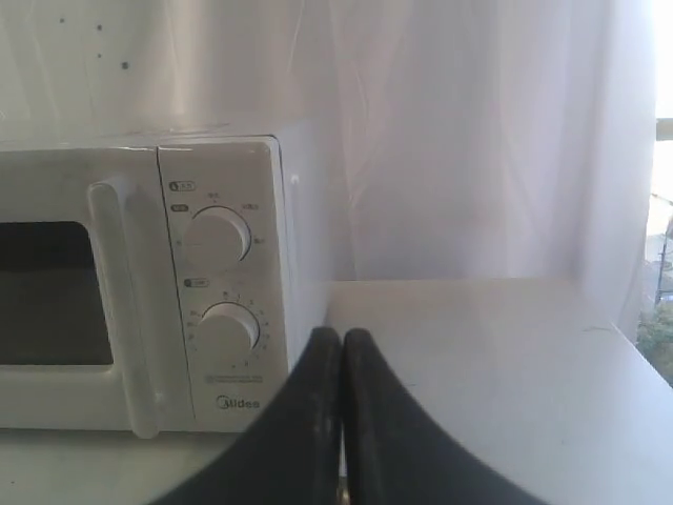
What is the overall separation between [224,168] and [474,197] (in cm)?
45.2

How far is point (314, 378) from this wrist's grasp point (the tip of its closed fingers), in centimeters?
2.9

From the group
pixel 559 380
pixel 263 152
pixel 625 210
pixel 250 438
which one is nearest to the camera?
pixel 250 438

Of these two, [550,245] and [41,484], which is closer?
[41,484]

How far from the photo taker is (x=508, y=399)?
0.479m

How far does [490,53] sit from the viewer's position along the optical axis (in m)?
0.663

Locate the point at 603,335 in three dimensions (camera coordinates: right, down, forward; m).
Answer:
(0.305, 0.118, 0.595)

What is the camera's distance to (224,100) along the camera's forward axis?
27.37 inches

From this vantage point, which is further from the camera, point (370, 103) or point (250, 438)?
point (370, 103)

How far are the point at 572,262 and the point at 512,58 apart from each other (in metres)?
0.297

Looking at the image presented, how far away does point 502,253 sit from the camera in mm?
750

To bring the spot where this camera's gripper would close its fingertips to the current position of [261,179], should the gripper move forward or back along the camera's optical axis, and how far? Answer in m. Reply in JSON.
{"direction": "forward", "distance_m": 0.247}

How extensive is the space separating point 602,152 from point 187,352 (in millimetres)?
575

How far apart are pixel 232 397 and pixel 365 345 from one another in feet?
1.102

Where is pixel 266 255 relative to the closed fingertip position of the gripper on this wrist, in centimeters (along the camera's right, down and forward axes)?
(-5.0, -1.4, 26.2)

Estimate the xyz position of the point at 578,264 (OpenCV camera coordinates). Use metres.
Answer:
(0.343, 0.047, 0.735)

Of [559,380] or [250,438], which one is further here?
[559,380]

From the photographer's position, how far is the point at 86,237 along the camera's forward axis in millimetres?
393

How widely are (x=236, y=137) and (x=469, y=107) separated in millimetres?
415

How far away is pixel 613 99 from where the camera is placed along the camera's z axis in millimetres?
665

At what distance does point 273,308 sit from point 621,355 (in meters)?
0.390

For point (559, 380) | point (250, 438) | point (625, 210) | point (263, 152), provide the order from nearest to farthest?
point (250, 438)
point (263, 152)
point (559, 380)
point (625, 210)

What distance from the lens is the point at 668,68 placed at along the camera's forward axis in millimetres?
641

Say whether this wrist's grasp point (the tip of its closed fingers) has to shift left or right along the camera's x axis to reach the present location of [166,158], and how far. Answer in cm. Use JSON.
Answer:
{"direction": "left", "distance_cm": 11.8}

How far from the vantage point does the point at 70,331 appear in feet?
1.406

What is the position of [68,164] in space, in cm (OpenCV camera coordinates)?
(-18.9, -4.8, 37.2)

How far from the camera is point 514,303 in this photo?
2.258 ft
